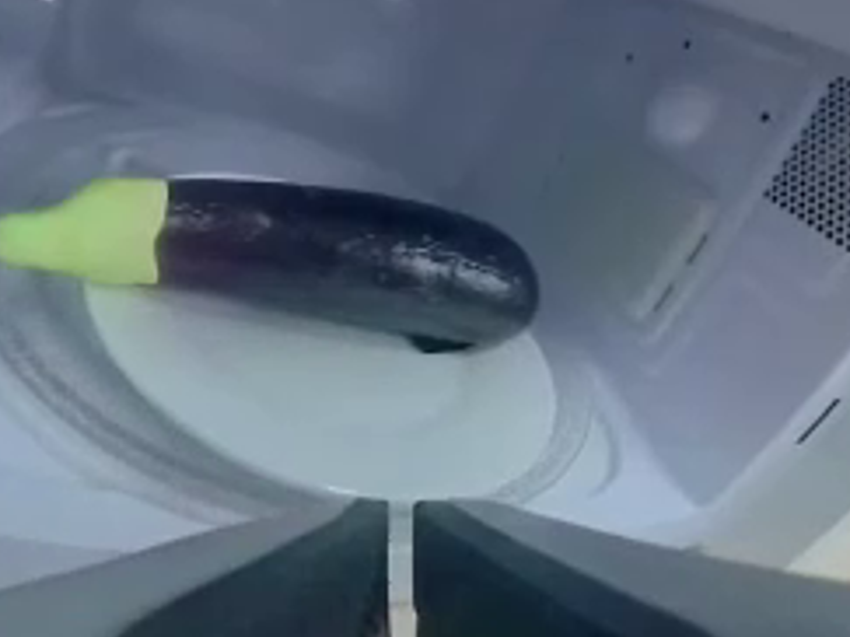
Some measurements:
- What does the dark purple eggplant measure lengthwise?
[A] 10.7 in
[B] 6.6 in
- B
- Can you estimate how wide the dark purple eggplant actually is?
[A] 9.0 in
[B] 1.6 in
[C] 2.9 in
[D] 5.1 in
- B
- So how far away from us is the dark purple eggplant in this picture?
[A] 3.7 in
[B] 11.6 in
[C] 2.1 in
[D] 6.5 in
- D
